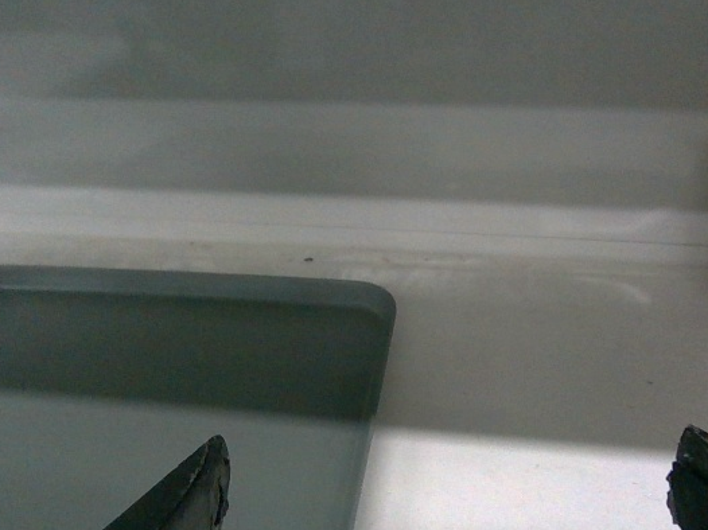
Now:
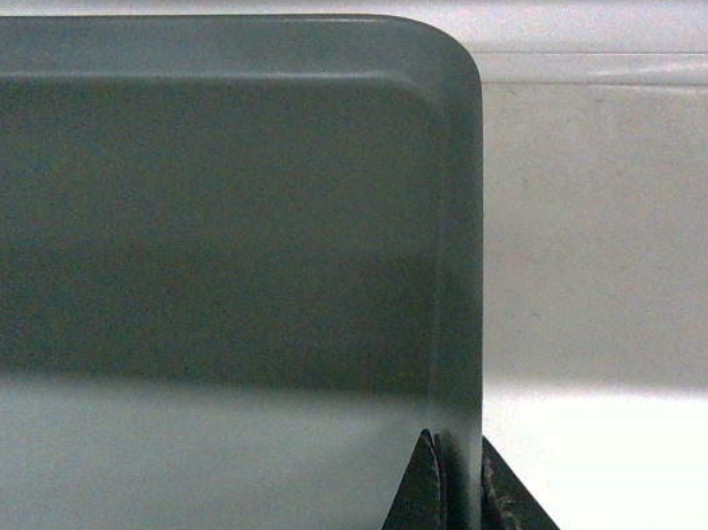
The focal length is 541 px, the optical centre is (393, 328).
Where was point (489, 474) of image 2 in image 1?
on the gripper
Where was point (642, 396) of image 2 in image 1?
[537, 445]
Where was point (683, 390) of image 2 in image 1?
[567, 443]
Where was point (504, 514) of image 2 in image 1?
on the gripper
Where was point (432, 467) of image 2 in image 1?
on the gripper
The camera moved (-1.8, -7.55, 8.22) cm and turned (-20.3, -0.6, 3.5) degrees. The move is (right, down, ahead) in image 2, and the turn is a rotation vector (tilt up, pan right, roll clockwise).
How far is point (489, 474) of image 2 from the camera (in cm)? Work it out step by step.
Match in image 1: it moves with the camera, so can't triangulate
Depth ≈ 8.4 cm
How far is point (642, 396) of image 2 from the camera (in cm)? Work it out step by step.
Match in image 1: (537, 445)
Lens distortion: small
Corrected for the turn = (537, 445) rotated by (20.3, 0.6, -3.5) degrees = (543, 242)
Disparity in y = 242 - 396 = -154 px
Pixels from centre = 242 - 328 = -86 px
Depth = (focal length × move down - pixels from centre × move ahead) / disparity = (541 × (-7.55) - (-86) × 8.22) / (-154) = (-4084.55 - (-706.92)) / (-154) = -3377.63 / (-154) = 21.9 cm
